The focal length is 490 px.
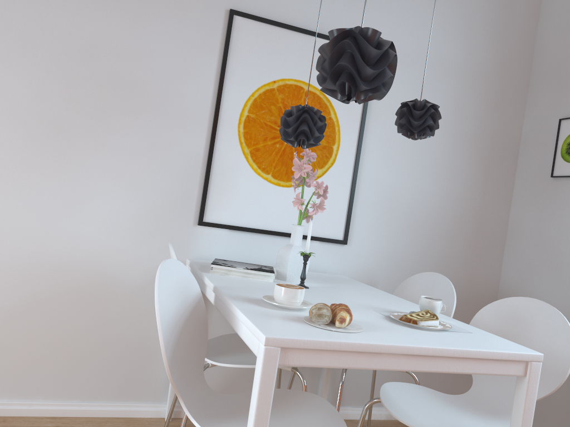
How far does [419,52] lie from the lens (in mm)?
2711

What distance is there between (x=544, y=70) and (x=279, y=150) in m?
1.66

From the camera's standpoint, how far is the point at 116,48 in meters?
2.23

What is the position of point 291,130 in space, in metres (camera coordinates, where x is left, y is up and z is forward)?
(-0.07, 0.27, 1.74)

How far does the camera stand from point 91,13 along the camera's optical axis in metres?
2.19

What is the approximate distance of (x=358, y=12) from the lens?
2.59m

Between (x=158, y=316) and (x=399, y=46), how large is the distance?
2.07 metres

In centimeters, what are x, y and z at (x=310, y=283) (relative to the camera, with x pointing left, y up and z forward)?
(-17, -32, 210)

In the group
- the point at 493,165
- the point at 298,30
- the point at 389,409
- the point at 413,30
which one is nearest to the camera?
the point at 389,409

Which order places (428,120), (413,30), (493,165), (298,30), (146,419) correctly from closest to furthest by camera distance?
1. (428,120)
2. (146,419)
3. (298,30)
4. (413,30)
5. (493,165)

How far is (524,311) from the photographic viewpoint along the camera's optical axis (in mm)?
1909

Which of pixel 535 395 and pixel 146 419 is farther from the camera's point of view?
pixel 146 419

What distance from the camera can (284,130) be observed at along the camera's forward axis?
5.85 ft

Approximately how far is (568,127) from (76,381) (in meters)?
2.79

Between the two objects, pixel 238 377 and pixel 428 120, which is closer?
pixel 428 120

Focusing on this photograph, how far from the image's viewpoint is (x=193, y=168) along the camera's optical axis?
93.0 inches

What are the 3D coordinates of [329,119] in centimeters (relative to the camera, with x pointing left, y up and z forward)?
(-31, 46, 256)

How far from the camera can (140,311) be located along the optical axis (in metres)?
2.32

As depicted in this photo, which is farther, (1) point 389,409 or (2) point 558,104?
(2) point 558,104

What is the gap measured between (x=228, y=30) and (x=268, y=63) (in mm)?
248

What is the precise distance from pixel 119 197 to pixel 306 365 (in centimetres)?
140

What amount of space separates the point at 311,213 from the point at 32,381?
144cm

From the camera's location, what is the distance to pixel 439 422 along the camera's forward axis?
5.22ft
